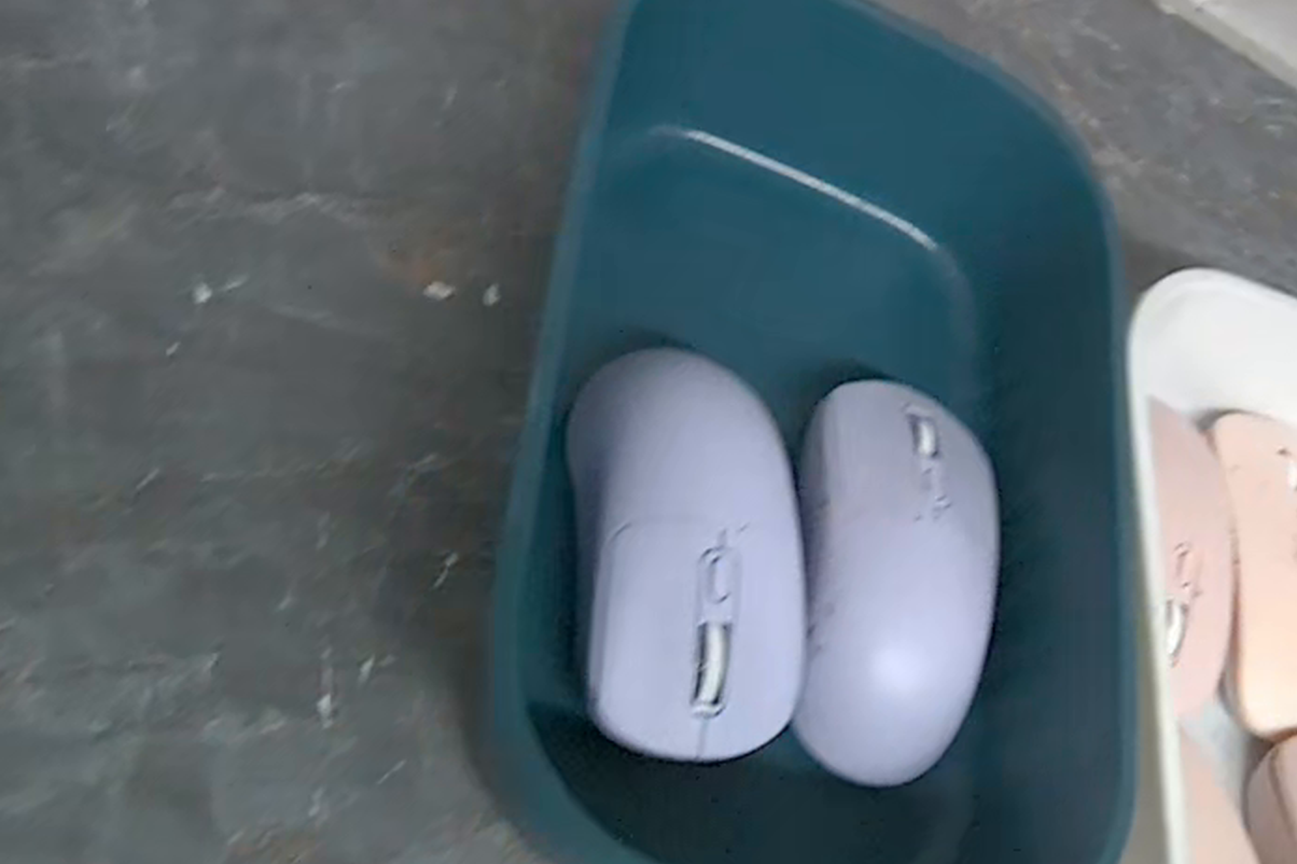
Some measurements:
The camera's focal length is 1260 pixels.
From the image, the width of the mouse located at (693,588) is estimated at 0.057 meters.
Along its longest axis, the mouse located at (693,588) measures 0.104 meters.
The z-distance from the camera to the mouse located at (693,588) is 0.310 meters.
